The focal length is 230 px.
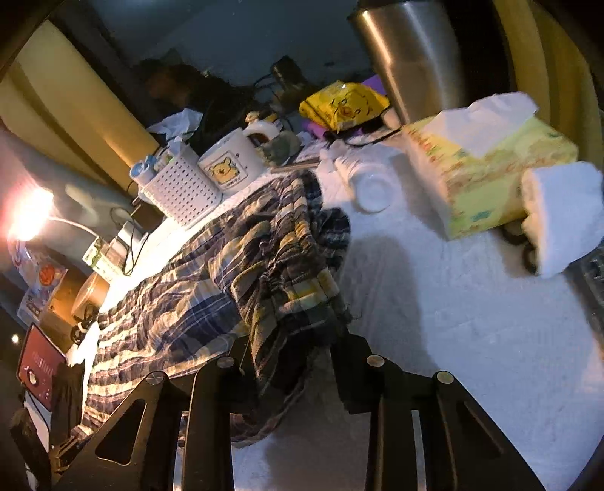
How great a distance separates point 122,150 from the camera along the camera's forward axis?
311 mm

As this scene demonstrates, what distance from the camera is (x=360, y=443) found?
0.088m

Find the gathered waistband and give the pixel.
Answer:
[295,264]

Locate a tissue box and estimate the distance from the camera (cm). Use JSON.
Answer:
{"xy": [487, 178], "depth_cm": 8.7}

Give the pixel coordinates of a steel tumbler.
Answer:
[415, 53]

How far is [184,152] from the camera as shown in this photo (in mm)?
325

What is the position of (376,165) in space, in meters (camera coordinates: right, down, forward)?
(0.062, -0.074, 0.168)

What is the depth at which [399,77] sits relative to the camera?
13.5cm

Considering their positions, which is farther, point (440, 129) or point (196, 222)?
point (196, 222)

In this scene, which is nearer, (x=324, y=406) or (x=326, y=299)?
(x=326, y=299)

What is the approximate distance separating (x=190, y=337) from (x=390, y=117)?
12.68 inches

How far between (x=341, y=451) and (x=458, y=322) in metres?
0.093

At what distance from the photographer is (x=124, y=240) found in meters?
0.435

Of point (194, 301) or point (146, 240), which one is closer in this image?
point (194, 301)

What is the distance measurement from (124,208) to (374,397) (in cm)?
54.7

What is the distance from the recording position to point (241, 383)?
0.246ft

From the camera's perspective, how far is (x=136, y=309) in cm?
26.6

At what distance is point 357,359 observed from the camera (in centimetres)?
8.1

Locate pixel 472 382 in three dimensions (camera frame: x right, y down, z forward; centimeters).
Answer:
(8.6, 6.1, 7.8)

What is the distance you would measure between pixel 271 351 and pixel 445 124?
0.157m
